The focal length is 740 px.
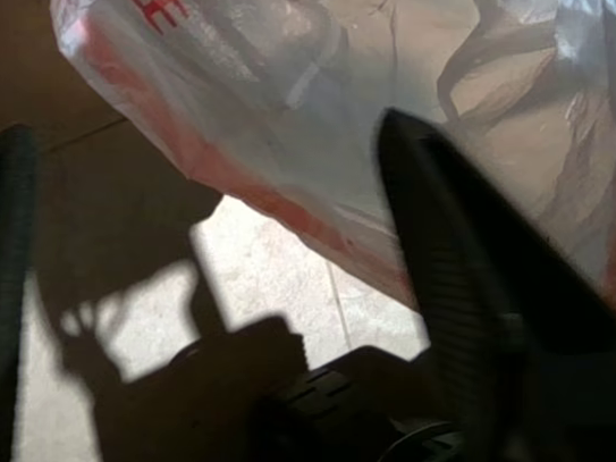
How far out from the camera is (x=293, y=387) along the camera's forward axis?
597 mm

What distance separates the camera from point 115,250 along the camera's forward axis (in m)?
0.507

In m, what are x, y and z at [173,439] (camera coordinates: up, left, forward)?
(-0.157, 0.103, 0.564)

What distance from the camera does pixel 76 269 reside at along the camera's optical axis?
1.608 feet

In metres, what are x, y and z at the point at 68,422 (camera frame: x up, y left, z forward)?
(-0.135, 0.167, 0.507)

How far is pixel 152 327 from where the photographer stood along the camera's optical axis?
537 millimetres

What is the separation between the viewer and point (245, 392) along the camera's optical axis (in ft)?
1.972

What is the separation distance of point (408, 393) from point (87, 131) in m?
0.384

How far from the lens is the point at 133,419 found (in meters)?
0.540

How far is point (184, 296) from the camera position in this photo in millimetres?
550

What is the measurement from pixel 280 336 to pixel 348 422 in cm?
10.3

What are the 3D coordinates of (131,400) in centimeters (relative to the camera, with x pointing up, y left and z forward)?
(-12.3, 12.9, 53.6)

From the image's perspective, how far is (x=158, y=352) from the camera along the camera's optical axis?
544 mm

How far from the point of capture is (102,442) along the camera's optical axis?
1.726 feet
